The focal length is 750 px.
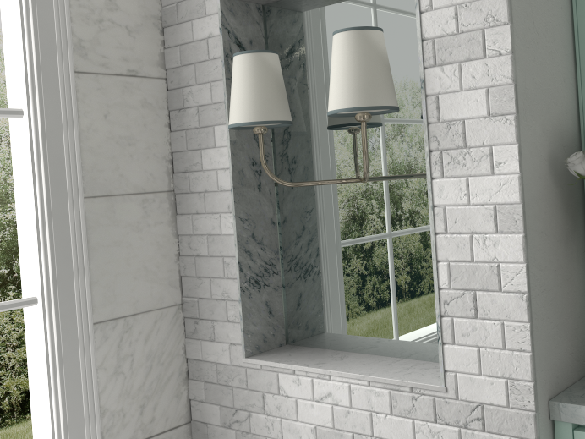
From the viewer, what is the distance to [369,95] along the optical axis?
1783 mm

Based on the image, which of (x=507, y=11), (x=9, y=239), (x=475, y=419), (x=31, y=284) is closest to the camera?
(x=507, y=11)

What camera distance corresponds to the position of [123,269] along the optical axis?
2.31 m

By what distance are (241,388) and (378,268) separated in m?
0.57

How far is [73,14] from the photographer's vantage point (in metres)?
2.19

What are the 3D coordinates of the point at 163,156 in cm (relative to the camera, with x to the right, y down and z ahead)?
(-41, -20, 243)

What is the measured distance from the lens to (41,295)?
6.99ft

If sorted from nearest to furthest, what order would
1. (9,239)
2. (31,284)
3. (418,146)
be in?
1. (418,146)
2. (31,284)
3. (9,239)

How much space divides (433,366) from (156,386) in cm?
90

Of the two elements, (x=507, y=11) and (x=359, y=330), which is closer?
(x=507, y=11)

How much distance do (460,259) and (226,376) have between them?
36.7 inches

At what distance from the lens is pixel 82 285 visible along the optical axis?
221cm

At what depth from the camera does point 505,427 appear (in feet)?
5.64

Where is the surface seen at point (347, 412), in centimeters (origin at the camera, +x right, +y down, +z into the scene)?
(15, 52, 204)

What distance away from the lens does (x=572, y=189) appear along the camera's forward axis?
1855 millimetres

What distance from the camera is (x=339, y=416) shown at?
81.1 inches

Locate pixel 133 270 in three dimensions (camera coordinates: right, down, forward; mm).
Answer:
(-482, 153, 2341)

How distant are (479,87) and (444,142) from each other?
0.16 meters

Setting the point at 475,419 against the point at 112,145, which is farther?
the point at 112,145

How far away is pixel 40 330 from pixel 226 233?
1.91 feet

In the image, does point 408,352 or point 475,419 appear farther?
point 408,352

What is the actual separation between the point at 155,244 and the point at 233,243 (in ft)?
0.91

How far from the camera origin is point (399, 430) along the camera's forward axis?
1.93 m
